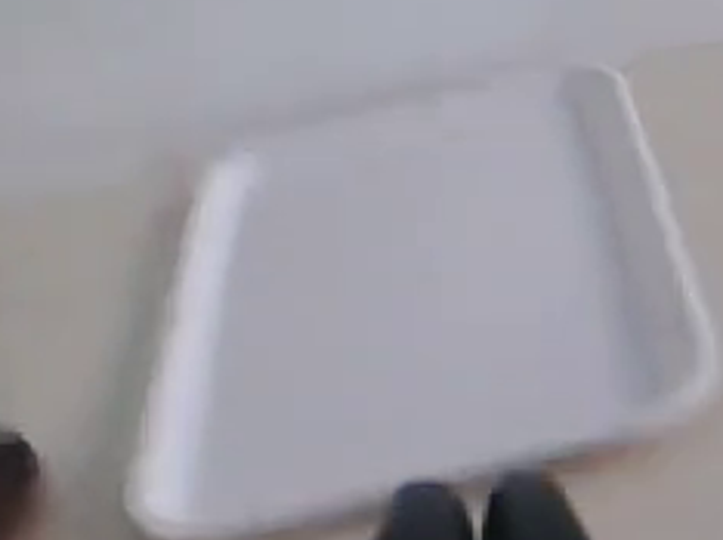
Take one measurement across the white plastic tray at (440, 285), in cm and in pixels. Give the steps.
True span ≈ 19.4 cm
Opposite edges: (159, 364), (676, 228)
Apparent span = √((676 − 159)² + (364 − 228)²) = 535 px
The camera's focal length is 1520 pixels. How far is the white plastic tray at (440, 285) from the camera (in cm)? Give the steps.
Depth = focal length × true span ÷ apparent span = 1520 × 19.4 ÷ 535 = 55.1 cm
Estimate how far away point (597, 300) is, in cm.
53.2
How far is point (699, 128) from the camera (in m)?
0.627
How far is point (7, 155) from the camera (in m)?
0.718
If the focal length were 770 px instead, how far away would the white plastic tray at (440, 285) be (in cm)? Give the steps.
Depth = focal length × true span ÷ apparent span = 770 × 19.4 ÷ 535 = 27.9 cm
